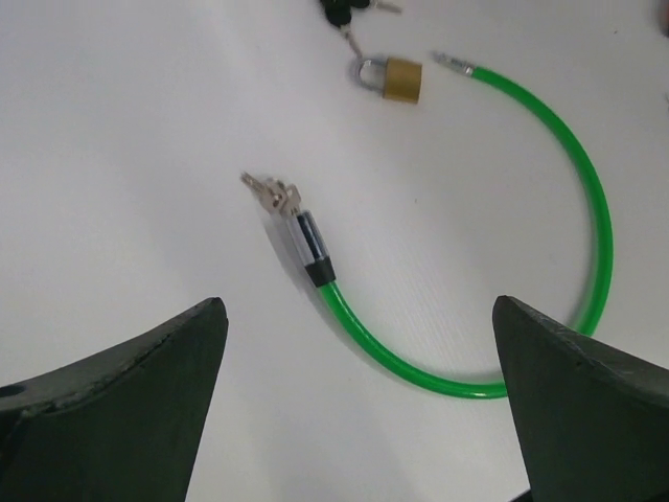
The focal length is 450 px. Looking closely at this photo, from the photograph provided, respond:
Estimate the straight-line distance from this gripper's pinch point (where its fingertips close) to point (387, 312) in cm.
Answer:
21.6

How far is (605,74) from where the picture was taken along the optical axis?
1.390ft

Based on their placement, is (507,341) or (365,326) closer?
(507,341)

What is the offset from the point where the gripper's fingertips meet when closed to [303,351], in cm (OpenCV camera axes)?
(-3.2, 5.9, 19.9)

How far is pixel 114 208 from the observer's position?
1.146 ft

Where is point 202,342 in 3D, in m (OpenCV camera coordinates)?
(-0.037, 0.026, 0.129)

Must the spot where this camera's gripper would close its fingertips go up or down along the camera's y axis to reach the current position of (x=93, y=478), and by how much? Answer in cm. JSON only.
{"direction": "down", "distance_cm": 2.1}

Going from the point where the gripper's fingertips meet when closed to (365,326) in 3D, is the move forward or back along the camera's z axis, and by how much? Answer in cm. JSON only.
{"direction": "forward", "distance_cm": 20.7}

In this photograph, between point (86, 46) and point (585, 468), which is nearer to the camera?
point (585, 468)

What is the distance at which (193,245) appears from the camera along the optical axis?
13.84 inches

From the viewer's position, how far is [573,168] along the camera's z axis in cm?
40.2

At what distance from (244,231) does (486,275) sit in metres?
0.20

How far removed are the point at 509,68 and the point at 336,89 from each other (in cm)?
16.9

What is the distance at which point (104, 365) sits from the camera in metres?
0.09

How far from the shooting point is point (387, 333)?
0.36 metres

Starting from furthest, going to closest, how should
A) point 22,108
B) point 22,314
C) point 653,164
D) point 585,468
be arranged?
point 653,164, point 22,108, point 22,314, point 585,468

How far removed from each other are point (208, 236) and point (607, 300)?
1.142ft

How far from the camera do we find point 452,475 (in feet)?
1.13

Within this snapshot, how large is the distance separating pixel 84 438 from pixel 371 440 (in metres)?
0.30

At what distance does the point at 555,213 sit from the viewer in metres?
0.39

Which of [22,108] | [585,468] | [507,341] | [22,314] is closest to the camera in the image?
[585,468]

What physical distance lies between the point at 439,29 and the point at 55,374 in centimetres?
42.1

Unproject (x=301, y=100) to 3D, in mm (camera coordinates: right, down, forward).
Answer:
(-27, -126, 381)

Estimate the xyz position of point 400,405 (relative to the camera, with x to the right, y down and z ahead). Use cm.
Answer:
(5.3, 12.1, 35.0)

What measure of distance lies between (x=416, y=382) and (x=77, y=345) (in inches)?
9.81

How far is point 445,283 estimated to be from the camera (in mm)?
370

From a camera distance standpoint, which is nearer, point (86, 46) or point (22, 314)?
point (22, 314)
